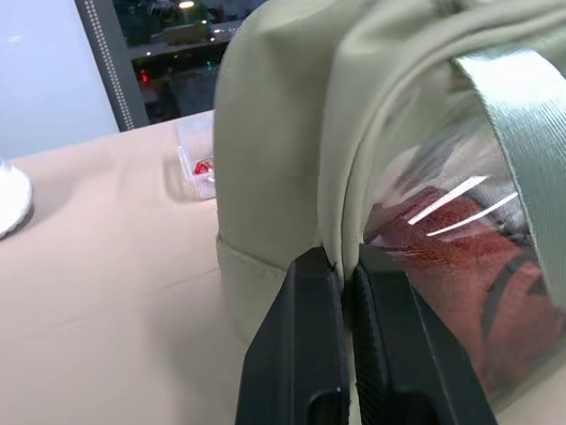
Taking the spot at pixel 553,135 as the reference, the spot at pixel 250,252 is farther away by 5 cm.
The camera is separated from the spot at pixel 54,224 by 41 cm.
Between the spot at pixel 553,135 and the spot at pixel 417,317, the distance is 5 cm.
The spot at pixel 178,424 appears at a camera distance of 20 cm.
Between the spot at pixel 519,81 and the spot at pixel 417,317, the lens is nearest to the spot at pixel 417,317.
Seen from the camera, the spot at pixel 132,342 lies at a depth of 25 cm.
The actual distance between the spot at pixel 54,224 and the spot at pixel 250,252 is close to 34 cm.
